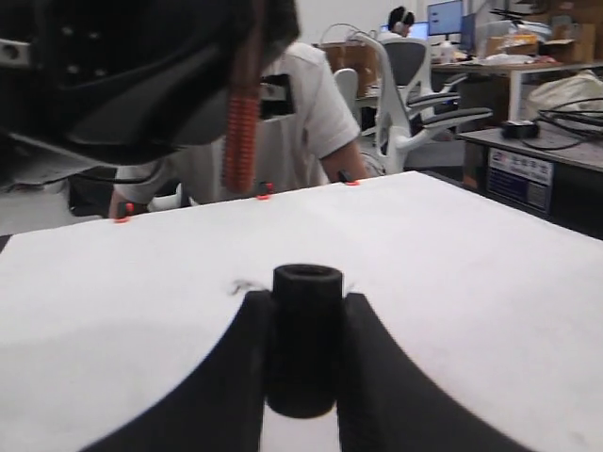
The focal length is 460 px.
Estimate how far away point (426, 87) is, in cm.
304.5
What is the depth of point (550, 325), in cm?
33.9
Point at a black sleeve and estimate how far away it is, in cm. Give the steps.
Pixel: (304, 339)
Edge pixels: (299, 418), (311, 264)
Size in pixels = sqrt((311 - 299)**2 + (418 - 264)**2) = 154 px
Actual size ~ 3.4 cm
Depth = focal length * actual size / size in pixels = 460 * 3.4 / 154 = 10.2 cm
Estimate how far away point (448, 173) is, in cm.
184.3
